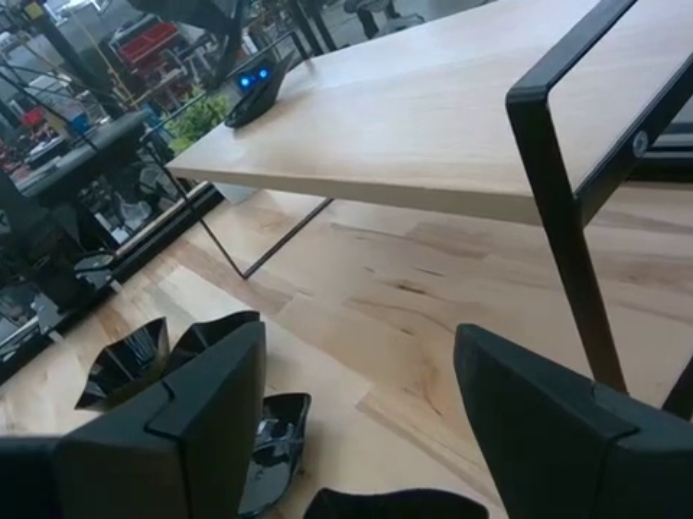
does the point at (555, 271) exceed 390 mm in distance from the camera no
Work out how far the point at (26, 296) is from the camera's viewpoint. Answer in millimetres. 635
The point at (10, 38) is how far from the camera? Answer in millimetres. 1112
